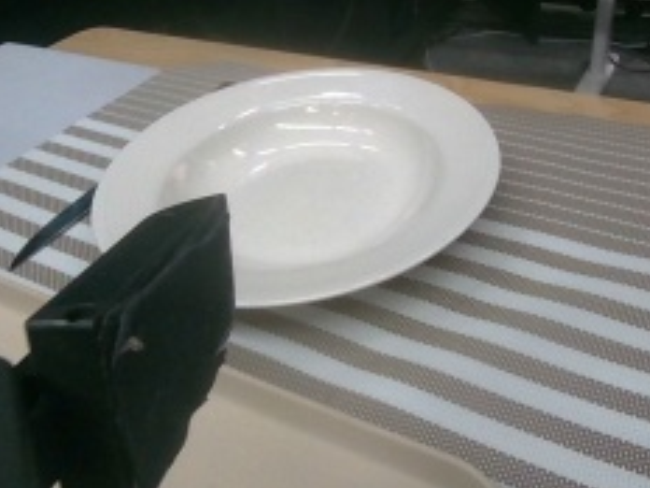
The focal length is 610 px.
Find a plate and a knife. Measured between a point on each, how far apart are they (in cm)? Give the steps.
Plate: pixel (348, 155), depth ≈ 37.4 cm
Knife: pixel (77, 211), depth ≈ 35.8 cm
Gap in the image plane ≈ 16.3 cm
Depth gap = 37.4 - 35.8 = 1.6 cm
Total distance = √(gap in the image plane² + depth gap²) = √(16.3² + 1.6²) = 16.4 cm
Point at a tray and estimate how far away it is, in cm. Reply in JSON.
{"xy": [287, 469], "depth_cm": 22.3}
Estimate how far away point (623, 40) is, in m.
1.918
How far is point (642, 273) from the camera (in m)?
0.292
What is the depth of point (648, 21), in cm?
201.4
